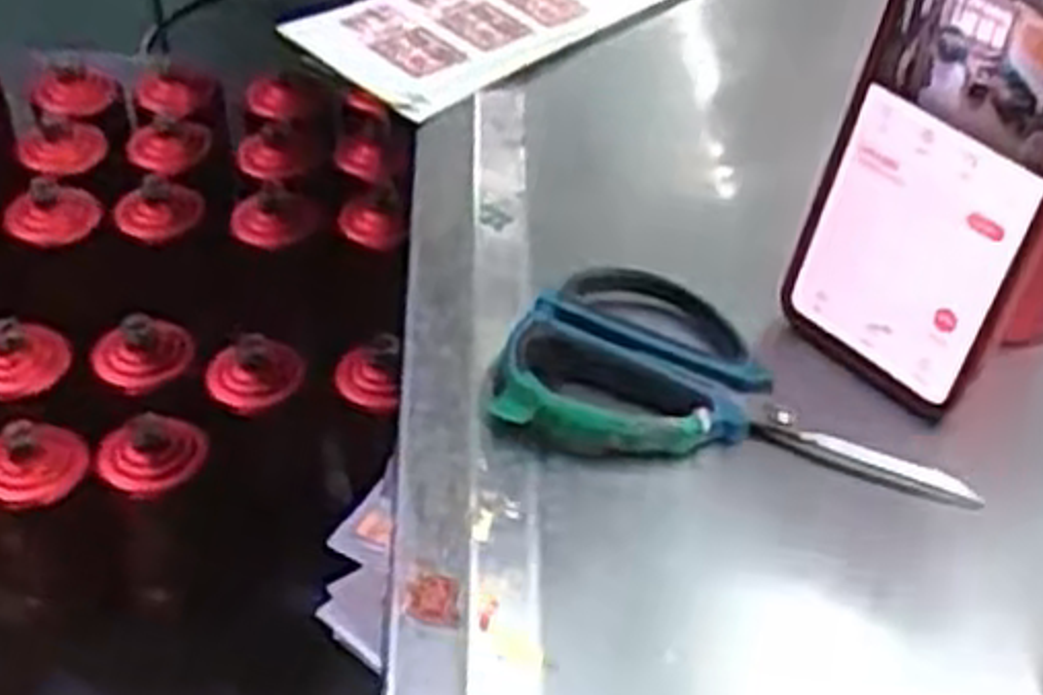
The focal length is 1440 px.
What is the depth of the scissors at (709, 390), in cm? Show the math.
Opposite edges: (489, 416), (965, 483)
True span across the line of sight ≈ 16.8 cm
Span in the image = √((965 − 489)² + (483 − 416)²) = 481 px
Depth = focal length × true span / span in the image = 1440 × 16.8 / 481 = 50.3 cm
